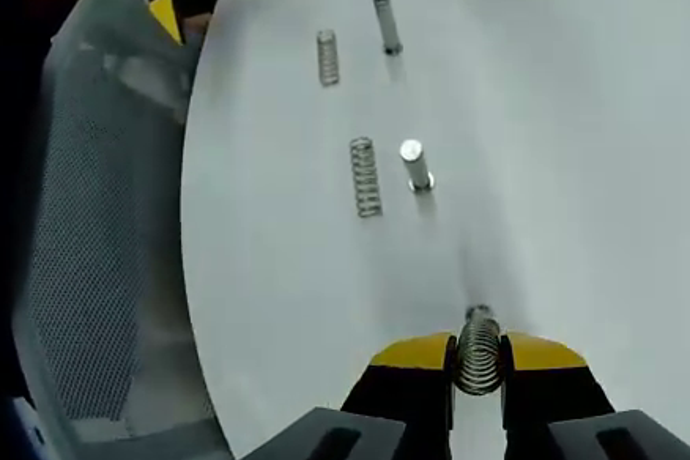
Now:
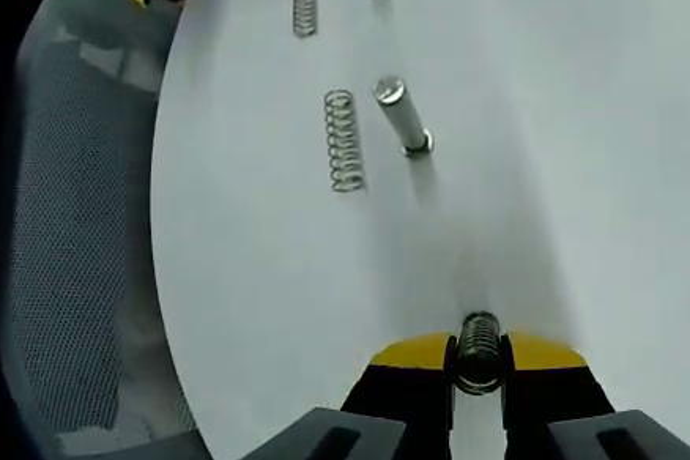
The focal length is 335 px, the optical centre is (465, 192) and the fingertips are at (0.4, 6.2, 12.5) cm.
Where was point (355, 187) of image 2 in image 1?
[373, 214]
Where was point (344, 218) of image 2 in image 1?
[360, 241]
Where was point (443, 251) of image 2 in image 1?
[440, 265]
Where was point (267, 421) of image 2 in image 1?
[277, 409]
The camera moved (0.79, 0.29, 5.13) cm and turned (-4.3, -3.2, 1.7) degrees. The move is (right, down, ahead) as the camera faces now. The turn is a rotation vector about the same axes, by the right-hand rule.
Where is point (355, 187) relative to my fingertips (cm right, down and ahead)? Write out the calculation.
Match in image 1: (373, 214)
Lens distortion: small
Corrected for the turn = (373, 214) rotated by (4.3, 3.2, -1.7) degrees = (393, 191)
Parallax in x = 393 - 355 = 38 px
Pixels from centre = 393 - 465 = -72 px
Depth = (focal length · move right - pixels from centre · move ahead) / parallax = (335 · 0.79 - (-72) · 5.13) / 38 = (264.65 - (-369.36)) / 38 = 634.01 / 38 = 16.7 cm
Right of the camera ≈ -5.7 cm
Down from the camera ≈ -0.3 cm
From the fingertips = (right, down, depth) - fingertips = (-5.7, -0.3, 16.7) - (0.4, 6.2, 12.5) = (-6.1, -6.5, 4.2) cm
Between the fingers? no
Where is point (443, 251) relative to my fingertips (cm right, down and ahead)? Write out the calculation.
Match in image 1: (440, 265)
Lens distortion: small
Corrected for the turn = (440, 265) rotated by (4.3, 3.2, -1.7) degrees = (461, 239)
Parallax in x = 461 - 443 = 18 px
Pixels from centre = 461 - 465 = -4 px
Depth = (focal length · move right - pixels from centre · move ahead) / parallax = (335 · 0.79 - (-4) · 5.13) / 18 = (264.65 - (-20.52)) / 18 = 285.17 / 18 = 15.8 cm
Right of the camera = (x - centre x) · depth / focal length = (443 - 465) · 15.8 / 335 = -1.0 cm
Down from the camera = (y - centre y) · depth / focal length = (251 - 192) · 15.8 / 335 = 2.8 cm
From the fingertips = (right, down, depth) - fingertips = (-1.0, 2.8, 15.8) - (0.4, 6.2, 12.5) = (-1.4, -3.4, 3.3) cm
Between the fingers? no
